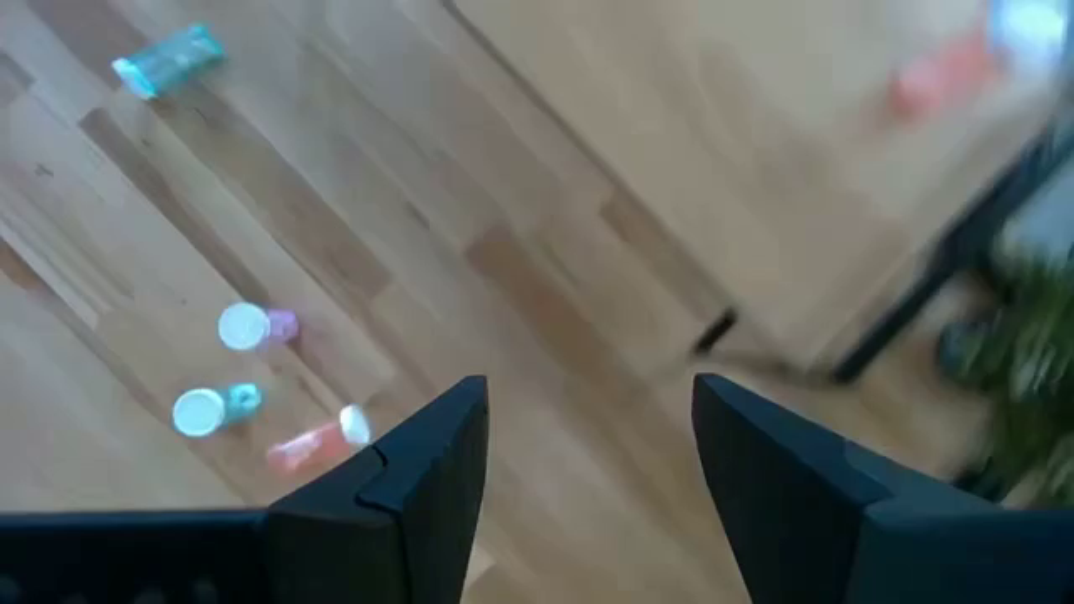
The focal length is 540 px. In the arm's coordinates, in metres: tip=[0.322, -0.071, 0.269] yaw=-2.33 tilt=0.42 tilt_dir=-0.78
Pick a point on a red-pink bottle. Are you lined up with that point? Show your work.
Red-pink bottle: at (948, 76)
Going straight down, the gripper lands at: (560, 353)
Error right in the picture ≈ 0.183 m
Error up in the picture ≈ 0.137 m
Picture right, in the arm's axes = (cos(yaw), sin(yaw)) = (cos(-2.33), sin(-2.33)) = (-0.688, -0.725)
Picture up, in the arm's axes = (-sin(yaw), cos(yaw)) = (0.725, -0.688)
Move = error right * picture right + error up * picture up = 0.183 * (-0.688, -0.725) + 0.137 * (0.725, -0.688) = (-0.027, -0.227) m
Target = tip + move = (0.322, -0.071) + (-0.027, -0.227) = (0.295, -0.298) m
Distance to move = sqrt((-0.027)^2 + (-0.227)^2) = 0.229 m
Lined up (within 0.02 m)? 0.229 >= 0.02, so no
